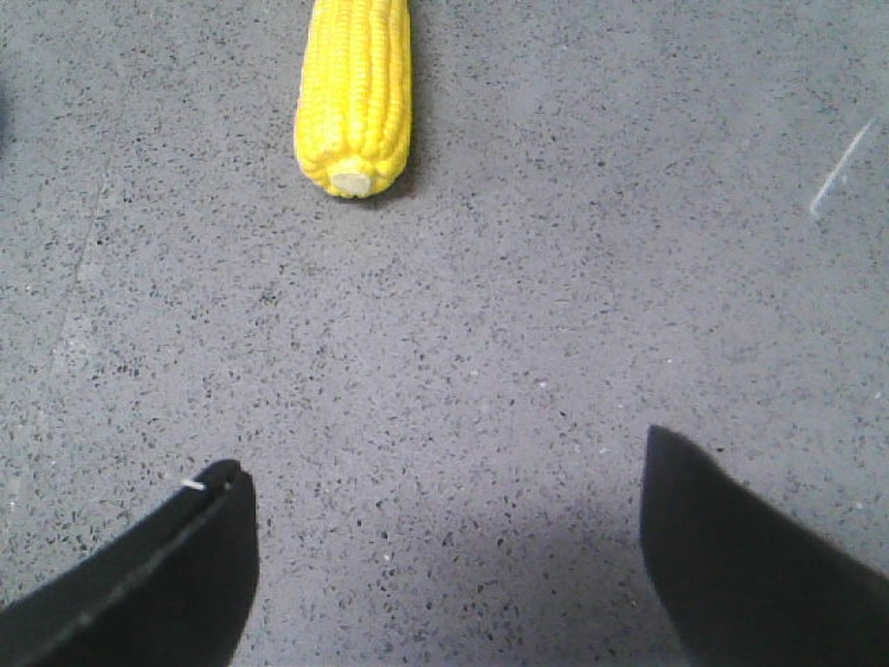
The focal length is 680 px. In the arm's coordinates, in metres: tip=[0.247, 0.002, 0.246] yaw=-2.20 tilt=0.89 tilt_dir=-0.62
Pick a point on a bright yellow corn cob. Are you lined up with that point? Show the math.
Bright yellow corn cob: at (353, 110)
Spot straight below the gripper: (464, 618)
Offset right in the picture: about -0.041 m
Offset up in the picture: about 0.193 m
Picture right, in the arm's axes = (cos(yaw), sin(yaw)) = (cos(-2.20), sin(-2.20)) = (-0.589, -0.808)
Picture up, in the arm's axes = (-sin(yaw), cos(yaw)) = (0.808, -0.589)
Move = offset right * picture right + offset up * picture up = -0.041 * (-0.589, -0.808) + 0.193 * (0.808, -0.589) = (0.180, -0.081) m
Target = tip + move = (0.247, 0.002) + (0.180, -0.081) = (0.427, -0.079) m
Length of the move = sqrt(0.180^2 + (-0.081)^2) = 0.197 m
Lined up (within 0.02 m)? 0.197 >= 0.02, so no
